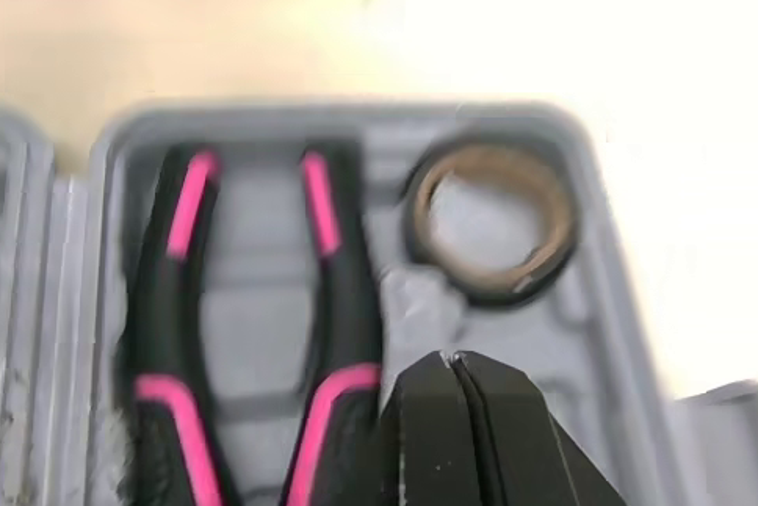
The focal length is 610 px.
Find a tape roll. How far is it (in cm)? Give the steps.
Location: (508, 168)
Endpoints: (419, 164), (559, 269)
Size in the image = sqrt((559 - 419)^2 + (269 - 164)^2) = 175 px
Real size: about 4.4 cm
Depth = focal length * real size / size in the image = 610 * 4.4 / 175 = 15.3 cm
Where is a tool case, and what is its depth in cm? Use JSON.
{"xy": [21, 251], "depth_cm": 12.9}
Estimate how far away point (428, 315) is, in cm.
14.0
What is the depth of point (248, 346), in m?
0.142
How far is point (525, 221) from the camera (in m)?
0.157
